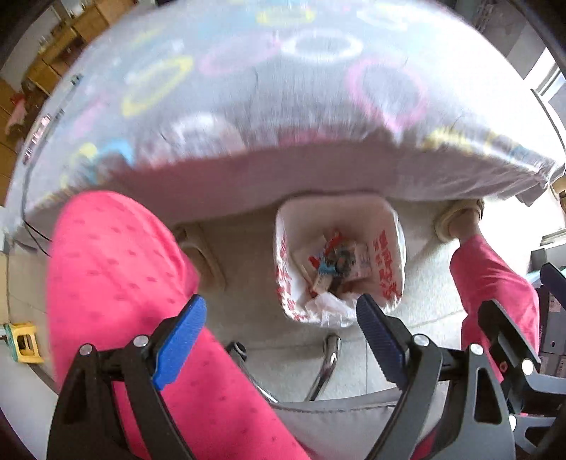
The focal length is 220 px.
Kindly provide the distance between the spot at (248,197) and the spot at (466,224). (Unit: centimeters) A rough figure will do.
About 61 centimeters
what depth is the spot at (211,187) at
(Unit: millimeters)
About 254 millimeters
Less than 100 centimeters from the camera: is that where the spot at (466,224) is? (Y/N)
Y
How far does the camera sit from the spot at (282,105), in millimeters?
About 171 millimeters
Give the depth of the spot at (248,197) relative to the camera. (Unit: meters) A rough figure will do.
About 0.32 meters
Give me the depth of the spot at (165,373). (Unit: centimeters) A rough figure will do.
About 6 centimeters
